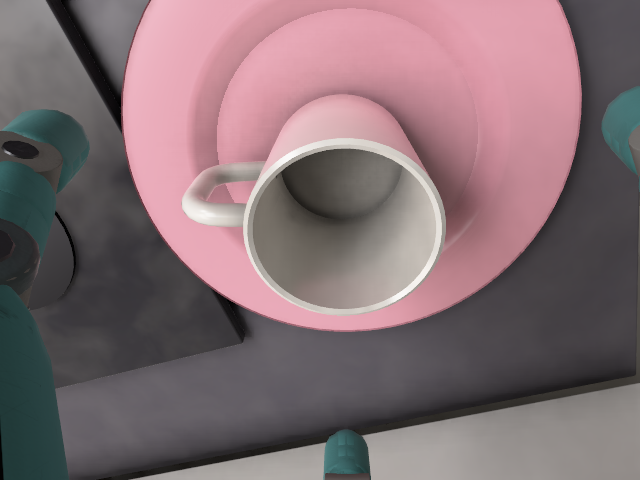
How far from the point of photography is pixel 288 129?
215 millimetres

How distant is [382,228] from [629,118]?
0.143 m

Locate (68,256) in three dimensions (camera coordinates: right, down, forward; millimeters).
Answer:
(-171, 11, 295)

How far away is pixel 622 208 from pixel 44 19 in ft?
1.175

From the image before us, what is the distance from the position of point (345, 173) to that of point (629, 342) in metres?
0.267

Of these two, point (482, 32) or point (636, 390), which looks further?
point (636, 390)

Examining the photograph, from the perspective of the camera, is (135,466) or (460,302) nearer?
(460,302)

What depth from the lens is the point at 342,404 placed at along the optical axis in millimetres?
385

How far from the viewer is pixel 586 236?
0.294 m

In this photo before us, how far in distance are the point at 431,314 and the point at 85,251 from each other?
0.244m

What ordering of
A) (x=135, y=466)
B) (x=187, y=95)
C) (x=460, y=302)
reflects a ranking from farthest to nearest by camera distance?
(x=135, y=466) > (x=460, y=302) > (x=187, y=95)

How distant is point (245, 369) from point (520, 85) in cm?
29.0

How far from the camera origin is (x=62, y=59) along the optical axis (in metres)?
0.235

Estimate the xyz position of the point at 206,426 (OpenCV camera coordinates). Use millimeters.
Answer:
(-106, 174, 405)

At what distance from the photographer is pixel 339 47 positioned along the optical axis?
0.235m

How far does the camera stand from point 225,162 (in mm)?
270

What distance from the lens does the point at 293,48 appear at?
236 mm

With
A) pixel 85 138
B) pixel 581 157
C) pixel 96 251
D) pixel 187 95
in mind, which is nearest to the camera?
pixel 85 138

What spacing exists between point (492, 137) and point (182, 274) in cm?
22.0

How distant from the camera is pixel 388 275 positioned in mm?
214

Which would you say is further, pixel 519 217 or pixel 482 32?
pixel 519 217

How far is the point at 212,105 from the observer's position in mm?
249

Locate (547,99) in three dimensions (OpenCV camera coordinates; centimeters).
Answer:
(12.3, -7.6, 23.4)
